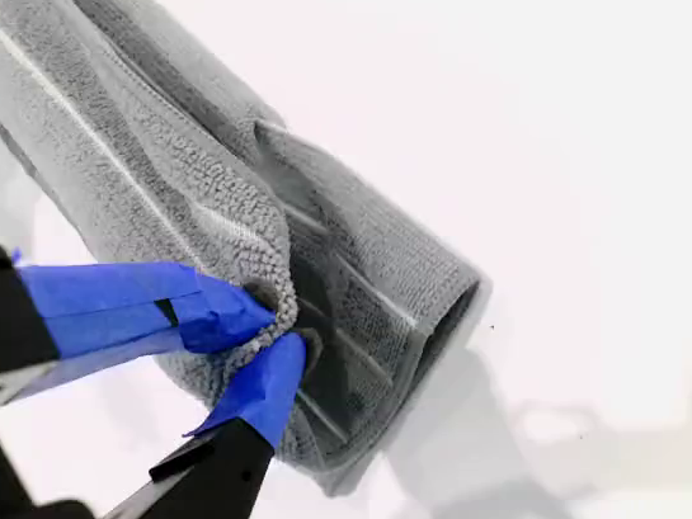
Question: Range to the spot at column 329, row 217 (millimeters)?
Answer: 174mm

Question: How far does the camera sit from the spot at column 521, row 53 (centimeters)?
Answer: 14.8cm

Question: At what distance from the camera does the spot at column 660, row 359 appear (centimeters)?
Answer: 14.8cm

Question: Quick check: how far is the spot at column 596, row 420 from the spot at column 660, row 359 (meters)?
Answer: 0.025m

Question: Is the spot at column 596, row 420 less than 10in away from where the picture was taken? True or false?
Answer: true

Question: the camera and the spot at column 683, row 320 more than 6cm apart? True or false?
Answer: true

